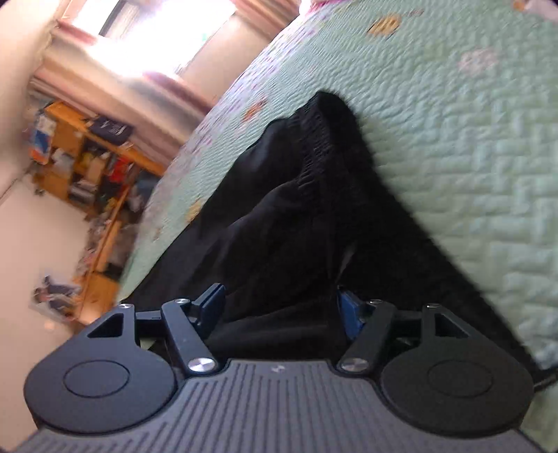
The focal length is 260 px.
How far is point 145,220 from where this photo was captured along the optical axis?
1.417 meters

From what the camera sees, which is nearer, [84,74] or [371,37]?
[371,37]

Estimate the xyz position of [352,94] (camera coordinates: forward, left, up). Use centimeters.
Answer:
(32.2, -10.2, 18.1)

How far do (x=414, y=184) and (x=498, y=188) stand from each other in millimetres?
73

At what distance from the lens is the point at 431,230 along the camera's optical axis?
0.163 metres

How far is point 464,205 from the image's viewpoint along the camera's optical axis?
0.491 ft

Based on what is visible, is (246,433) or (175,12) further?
(175,12)

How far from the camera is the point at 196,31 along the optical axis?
1900mm

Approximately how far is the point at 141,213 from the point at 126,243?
0.344 metres

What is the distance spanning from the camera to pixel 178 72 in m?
2.022

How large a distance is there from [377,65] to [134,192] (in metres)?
2.523

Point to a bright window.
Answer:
[157,35]

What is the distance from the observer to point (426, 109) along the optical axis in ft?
0.687

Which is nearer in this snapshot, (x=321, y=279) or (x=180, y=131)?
(x=321, y=279)

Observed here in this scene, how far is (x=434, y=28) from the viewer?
0.786 feet

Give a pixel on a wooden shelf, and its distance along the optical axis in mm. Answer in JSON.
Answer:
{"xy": [87, 164], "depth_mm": 2033}

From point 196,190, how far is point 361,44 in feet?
1.872

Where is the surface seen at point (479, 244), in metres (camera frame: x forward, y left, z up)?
(0.131, -0.127, -0.012)

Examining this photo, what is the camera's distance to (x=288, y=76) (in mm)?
594
